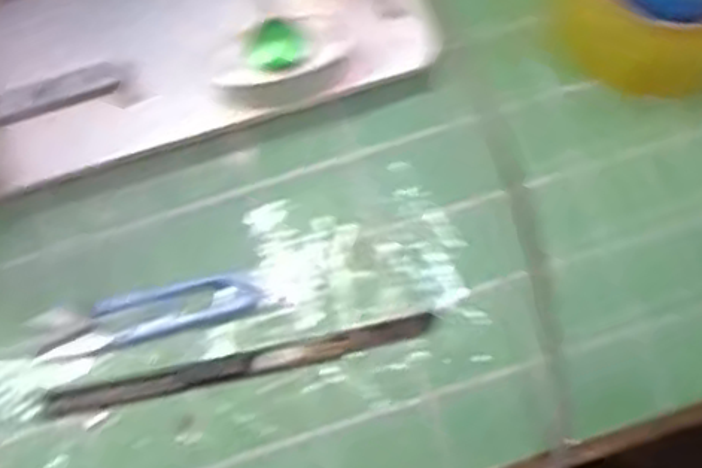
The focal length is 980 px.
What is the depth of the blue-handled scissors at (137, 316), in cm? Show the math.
Edge pixels: (33, 353), (269, 294)
Real size parallel to the image plane ≈ 10.8 cm
Size in the image = √((269 − 33)² + (353 − 294)²) = 243 px
Distance from the camera = focal length × real size / size in the image = 980 × 10.8 / 243 = 43.6 cm
